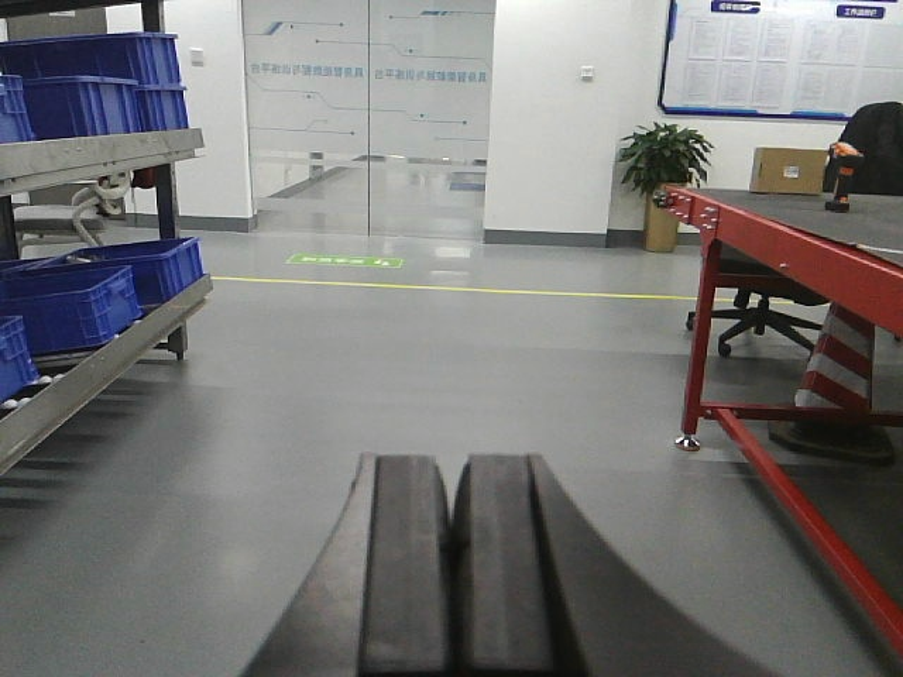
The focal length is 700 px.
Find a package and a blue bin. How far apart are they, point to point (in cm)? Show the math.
Package: at (782, 169), depth ~ 239.5 cm
Blue bin: at (82, 105), depth ~ 174.6 cm
Offset in the image plane ~ 203.9 cm
Depth offset = 239.5 - 174.6 = 64.9 cm
Total distance = sqrt(offset in the image plane**2 + depth offset**2) = sqrt(203.9**2 + 64.9**2) = 214.0 cm
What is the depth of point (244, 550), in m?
1.652
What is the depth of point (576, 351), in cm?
305.7
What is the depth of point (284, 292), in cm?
384.7
